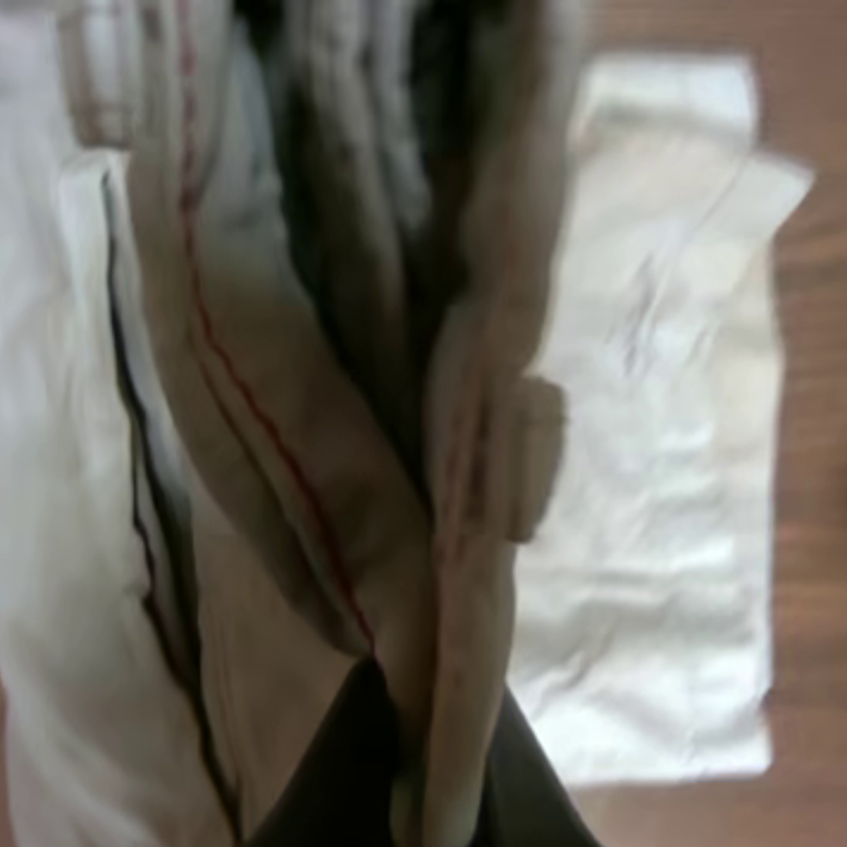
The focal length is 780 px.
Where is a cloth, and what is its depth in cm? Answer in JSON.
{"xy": [643, 645], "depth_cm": 32.0}
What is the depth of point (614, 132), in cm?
28.9
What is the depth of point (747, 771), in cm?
33.7
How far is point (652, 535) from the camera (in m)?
0.315
